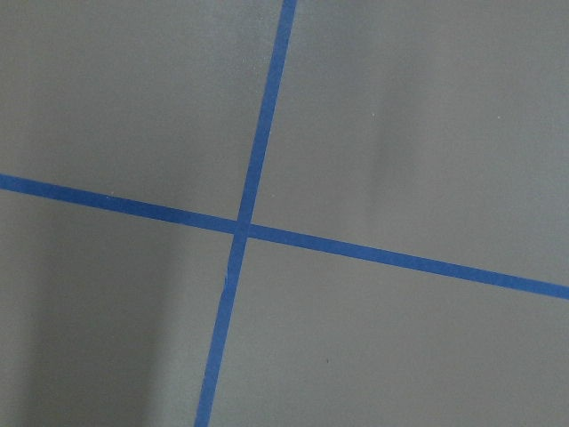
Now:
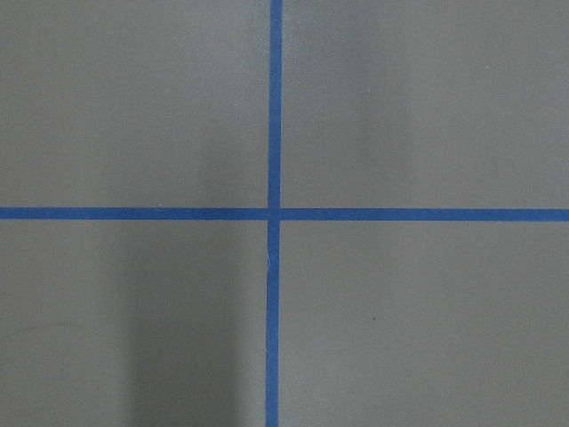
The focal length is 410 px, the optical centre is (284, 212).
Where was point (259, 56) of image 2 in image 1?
[260, 46]
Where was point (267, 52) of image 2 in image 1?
[270, 43]
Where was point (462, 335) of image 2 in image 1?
[413, 392]
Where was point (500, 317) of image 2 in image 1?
[454, 379]
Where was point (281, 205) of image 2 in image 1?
[252, 221]
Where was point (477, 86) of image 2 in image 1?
[485, 135]
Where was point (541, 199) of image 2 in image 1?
[521, 267]
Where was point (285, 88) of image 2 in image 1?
[283, 90]
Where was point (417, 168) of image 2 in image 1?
[405, 209]
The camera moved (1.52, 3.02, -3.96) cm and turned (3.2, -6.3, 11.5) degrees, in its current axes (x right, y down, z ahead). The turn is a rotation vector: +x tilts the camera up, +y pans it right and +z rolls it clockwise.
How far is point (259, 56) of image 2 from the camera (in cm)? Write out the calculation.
In image 1: (260, 46)
Lens distortion: small
Without the rotation = (260, 46) rotated by (-3.2, 6.3, -11.5) degrees = (275, 76)
Shift in y = 76 - 56 = 20 px
Pixels from centre = 76 - 212 = -136 px
Depth = (focal length * move down - pixels from centre * move ahead) / shift = (410 * 3.02 - (-136) * (-3.96)) / 20 = (1238.2 - 538.56) / 20 = 699.64 / 20 = 35.0 cm
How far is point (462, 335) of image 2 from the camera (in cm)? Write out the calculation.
In image 1: (413, 392)
Lens distortion: small
Without the rotation = (413, 392) rotated by (-3.2, 6.3, -11.5) degrees = (507, 393)
Shift in y = 393 - 335 = 58 px
Pixels from centre = 393 - 212 = 181 px
Depth = (focal length * move down - pixels from centre * move ahead) / shift = (410 * 3.02 - 181 * (-3.96)) / 58 = (1238.2 - (-716.76)) / 58 = 1954.96 / 58 = 33.7 cm
